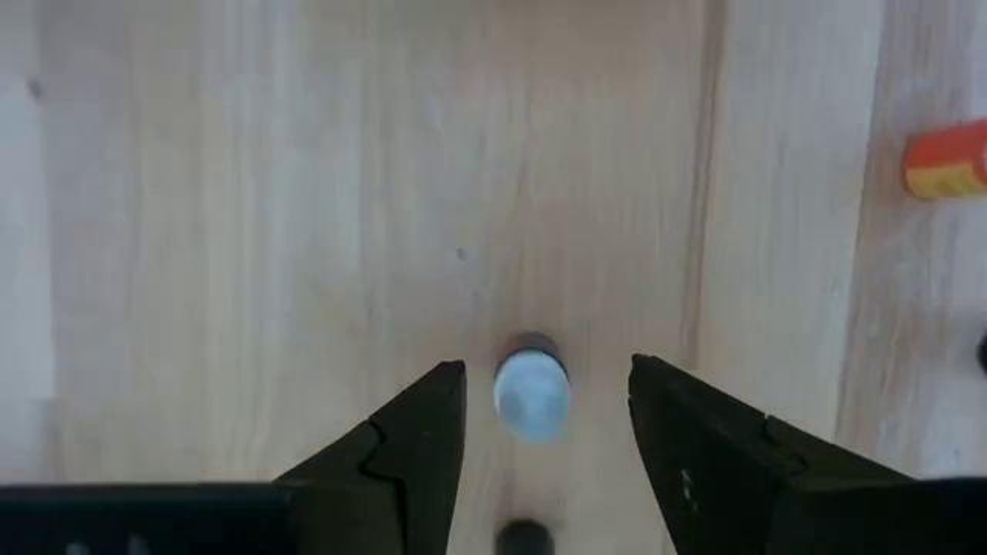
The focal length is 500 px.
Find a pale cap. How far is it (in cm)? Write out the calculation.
Location: (531, 390)
Edge pixels: (494, 396), (568, 396)
Span in pixels = 568 - 494 = 74 px
Physical span ~ 1.8 cm
Distance = focal length * physical span / span in pixels = 500 * 1.8 / 74 = 12.2 cm
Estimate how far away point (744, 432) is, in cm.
7.0
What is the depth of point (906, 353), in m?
0.142
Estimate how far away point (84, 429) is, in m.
0.151
